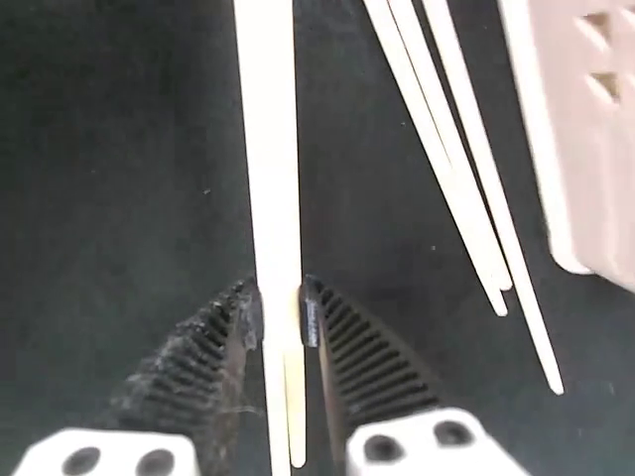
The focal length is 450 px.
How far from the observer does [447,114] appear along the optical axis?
0.493 feet

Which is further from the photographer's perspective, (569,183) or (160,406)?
(569,183)

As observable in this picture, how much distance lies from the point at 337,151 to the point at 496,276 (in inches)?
3.30

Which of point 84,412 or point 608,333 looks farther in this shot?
point 608,333

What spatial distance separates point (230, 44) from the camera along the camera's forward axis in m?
0.132

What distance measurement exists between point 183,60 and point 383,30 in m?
0.061

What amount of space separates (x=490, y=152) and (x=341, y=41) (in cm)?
6.6

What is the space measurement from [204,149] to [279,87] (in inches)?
1.30

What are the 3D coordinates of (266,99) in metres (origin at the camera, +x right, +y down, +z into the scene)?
(-0.013, -0.036, 0.124)

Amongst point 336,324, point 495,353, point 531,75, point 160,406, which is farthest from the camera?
point 495,353

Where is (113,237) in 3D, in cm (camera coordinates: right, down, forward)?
(-6.4, 0.2, 14.6)

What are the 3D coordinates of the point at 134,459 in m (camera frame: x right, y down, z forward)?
(-0.027, 0.035, 0.070)

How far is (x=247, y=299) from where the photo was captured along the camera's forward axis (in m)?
0.114

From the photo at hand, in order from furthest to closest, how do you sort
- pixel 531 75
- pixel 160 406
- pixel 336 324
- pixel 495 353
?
pixel 495 353 → pixel 531 75 → pixel 336 324 → pixel 160 406

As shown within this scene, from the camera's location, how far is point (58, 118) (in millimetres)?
131

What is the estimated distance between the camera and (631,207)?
0.426 feet

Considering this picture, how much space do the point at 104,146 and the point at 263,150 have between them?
4.9 cm

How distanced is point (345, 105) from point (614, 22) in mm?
74

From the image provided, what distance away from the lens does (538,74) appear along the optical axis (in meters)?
0.149

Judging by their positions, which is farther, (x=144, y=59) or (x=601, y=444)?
(x=601, y=444)

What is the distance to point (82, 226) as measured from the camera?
143 millimetres

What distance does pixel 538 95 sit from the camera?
15.3 cm

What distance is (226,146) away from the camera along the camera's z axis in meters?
0.142
